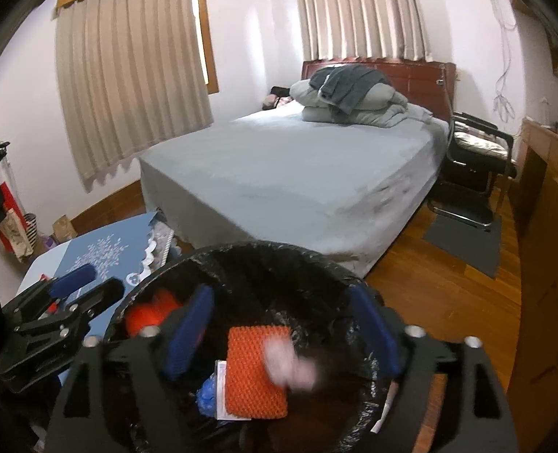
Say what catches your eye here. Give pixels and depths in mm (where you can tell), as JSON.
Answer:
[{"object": "orange foam net", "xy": [257, 370]}, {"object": "black bag", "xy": [319, 272], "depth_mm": 269}, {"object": "red bag", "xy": [148, 316], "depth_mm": 257}, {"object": "blue cloth", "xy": [100, 254], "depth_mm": 383}, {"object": "blurred pink-white wad", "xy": [293, 367], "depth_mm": 244}]

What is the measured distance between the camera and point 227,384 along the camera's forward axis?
0.241m

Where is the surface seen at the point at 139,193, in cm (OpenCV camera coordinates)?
(-145.7, -35.0, 197.6)

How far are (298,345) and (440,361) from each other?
0.282 m

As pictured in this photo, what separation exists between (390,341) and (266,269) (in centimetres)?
24.9

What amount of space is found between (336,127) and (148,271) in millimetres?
1205

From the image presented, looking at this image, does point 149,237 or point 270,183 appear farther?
point 270,183

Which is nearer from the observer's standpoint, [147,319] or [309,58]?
[147,319]

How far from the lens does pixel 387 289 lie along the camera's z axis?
78.7 cm

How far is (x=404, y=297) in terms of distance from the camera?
29.12 inches

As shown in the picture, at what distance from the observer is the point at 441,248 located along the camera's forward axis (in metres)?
0.897

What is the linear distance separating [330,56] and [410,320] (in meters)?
2.556

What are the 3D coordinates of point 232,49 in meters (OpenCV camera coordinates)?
(-0.572, -2.154, 2.038)

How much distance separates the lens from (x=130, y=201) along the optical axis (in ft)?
6.344

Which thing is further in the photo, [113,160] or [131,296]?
[113,160]

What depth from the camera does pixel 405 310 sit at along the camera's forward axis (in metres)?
0.693

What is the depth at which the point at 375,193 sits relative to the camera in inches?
24.26

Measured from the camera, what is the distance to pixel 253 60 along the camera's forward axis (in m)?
2.289
